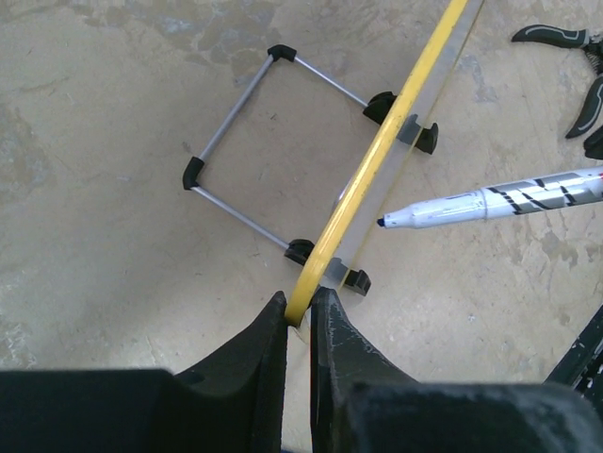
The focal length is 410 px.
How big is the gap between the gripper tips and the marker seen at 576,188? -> Looks like 0.092 meters.
